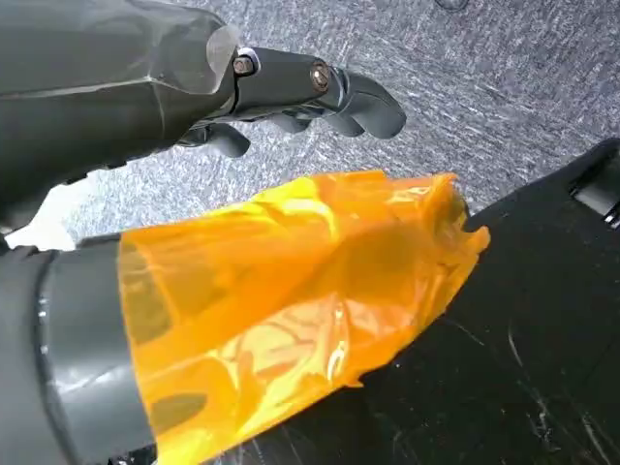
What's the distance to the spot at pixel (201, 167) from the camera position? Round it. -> Maybe 33 in.
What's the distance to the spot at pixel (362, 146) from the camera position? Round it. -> Maybe 24 in.
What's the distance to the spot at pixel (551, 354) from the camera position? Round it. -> Maybe 4 in.
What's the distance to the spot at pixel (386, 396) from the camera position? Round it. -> Maybe 3 in.
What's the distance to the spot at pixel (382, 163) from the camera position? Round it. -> Maybe 23 in.
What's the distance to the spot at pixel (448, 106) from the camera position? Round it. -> Maybe 21 in.
